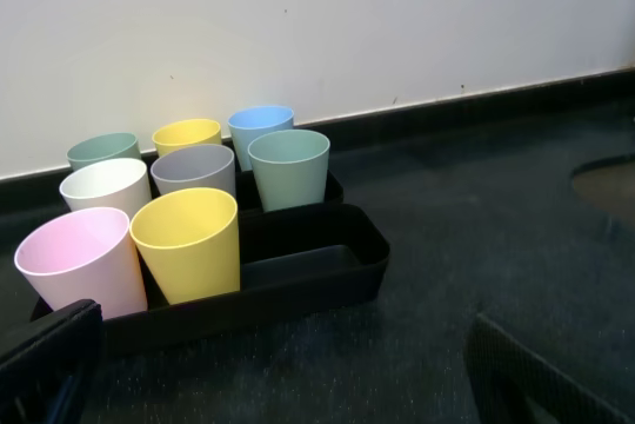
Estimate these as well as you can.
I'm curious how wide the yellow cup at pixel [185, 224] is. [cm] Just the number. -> 6.9
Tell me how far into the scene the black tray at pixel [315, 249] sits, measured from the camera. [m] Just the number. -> 0.366
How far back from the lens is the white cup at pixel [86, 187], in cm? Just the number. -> 37.9
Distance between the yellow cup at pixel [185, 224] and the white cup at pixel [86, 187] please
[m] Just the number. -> 0.128
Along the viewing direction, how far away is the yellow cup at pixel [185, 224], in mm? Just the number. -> 324
